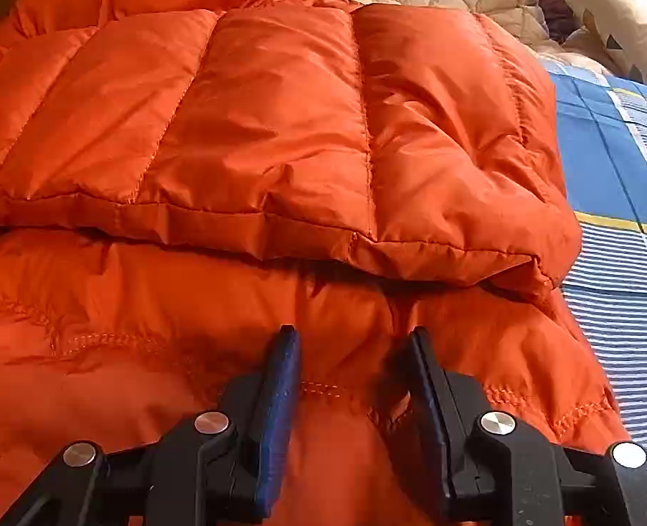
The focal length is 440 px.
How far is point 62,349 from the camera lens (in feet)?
0.37

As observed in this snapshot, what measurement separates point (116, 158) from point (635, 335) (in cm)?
21.2

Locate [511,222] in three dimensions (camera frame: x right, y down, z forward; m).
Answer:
(0.054, -0.011, 0.119)

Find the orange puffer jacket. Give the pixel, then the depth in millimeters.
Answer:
[226,155], 124 millimeters

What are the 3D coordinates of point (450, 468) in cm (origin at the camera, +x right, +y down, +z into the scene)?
(2.1, 3.6, 6.9)

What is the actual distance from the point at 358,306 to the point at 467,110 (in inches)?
3.23

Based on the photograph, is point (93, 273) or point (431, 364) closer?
point (431, 364)

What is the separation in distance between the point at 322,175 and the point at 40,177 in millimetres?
93

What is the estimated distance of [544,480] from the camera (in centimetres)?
5.9

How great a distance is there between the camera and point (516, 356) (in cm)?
12.1

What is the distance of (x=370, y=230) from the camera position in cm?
11.5

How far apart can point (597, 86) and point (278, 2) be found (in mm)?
253

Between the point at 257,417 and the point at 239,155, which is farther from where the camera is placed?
the point at 239,155

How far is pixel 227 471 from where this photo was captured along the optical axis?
71mm

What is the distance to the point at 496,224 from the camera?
4.62 inches

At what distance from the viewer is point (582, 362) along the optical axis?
0.12 metres

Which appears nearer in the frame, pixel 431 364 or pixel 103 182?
pixel 431 364

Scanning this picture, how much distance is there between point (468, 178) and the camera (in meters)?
0.12
